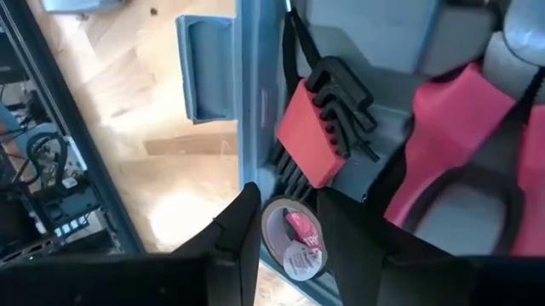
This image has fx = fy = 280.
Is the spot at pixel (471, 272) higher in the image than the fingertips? No.
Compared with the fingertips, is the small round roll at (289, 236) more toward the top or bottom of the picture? Bottom.
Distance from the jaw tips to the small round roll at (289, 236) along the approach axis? Approximately 1.6 cm.
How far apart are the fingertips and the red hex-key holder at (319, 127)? Approximately 3.0 cm.
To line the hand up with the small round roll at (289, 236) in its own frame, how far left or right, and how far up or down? 0.1 cm to the left, 3.0 cm down.
